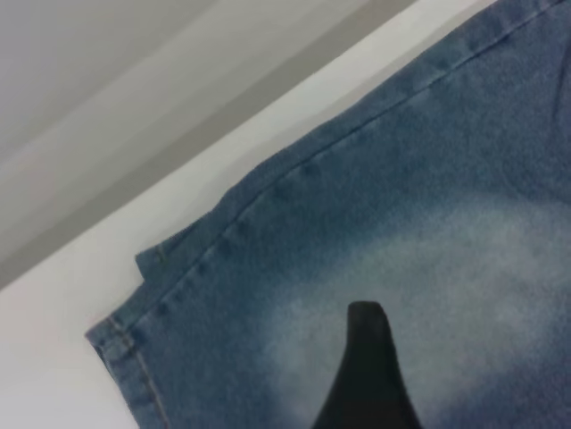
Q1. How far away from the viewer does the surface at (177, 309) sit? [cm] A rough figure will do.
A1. 33 centimeters

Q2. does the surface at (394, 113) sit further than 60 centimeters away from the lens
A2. no

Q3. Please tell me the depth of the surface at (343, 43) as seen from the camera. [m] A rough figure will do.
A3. 0.38 meters

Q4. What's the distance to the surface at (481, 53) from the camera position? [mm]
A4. 341 millimeters

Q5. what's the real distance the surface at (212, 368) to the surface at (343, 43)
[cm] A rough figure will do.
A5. 23 centimeters

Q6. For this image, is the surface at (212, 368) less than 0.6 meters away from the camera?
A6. yes

